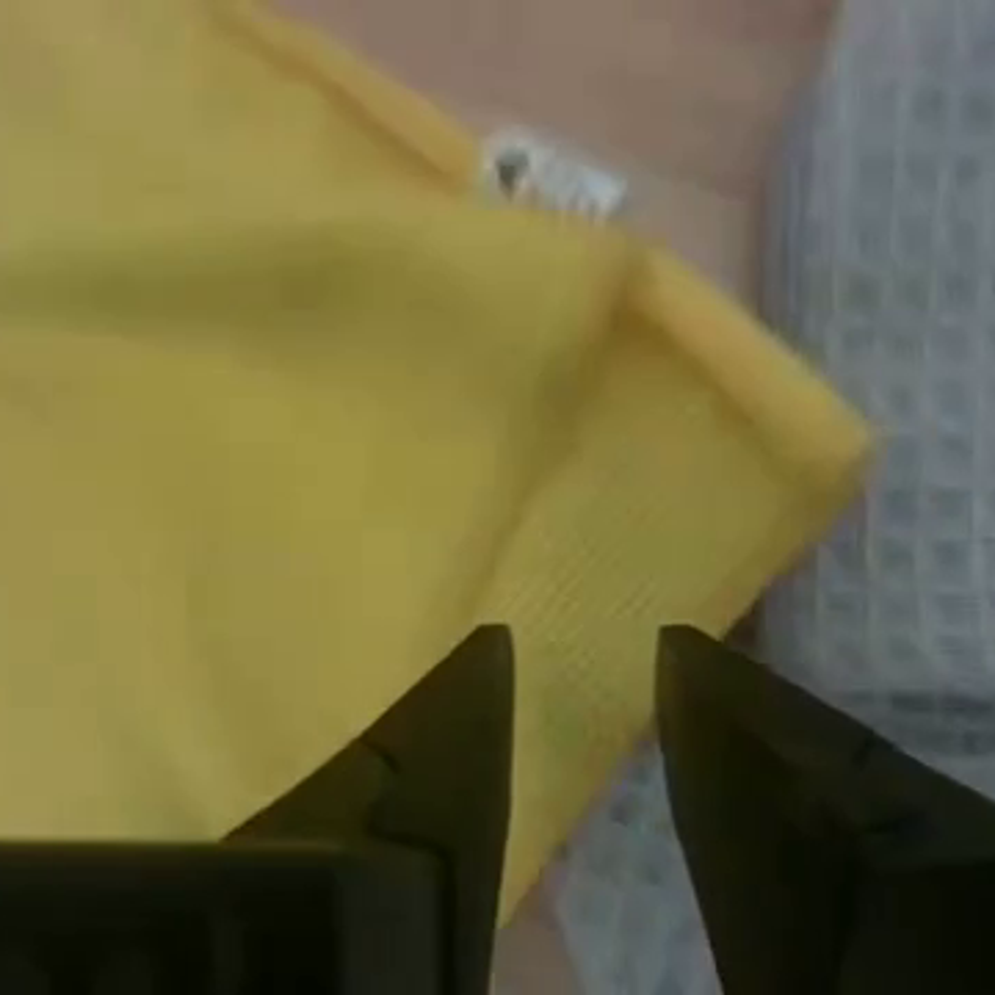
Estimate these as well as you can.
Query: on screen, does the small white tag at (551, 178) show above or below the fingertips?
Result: above
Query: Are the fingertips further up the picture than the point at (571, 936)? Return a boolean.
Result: true
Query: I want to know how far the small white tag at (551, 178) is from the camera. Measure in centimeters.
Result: roughly 13.6cm
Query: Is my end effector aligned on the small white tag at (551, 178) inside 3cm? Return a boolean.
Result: false
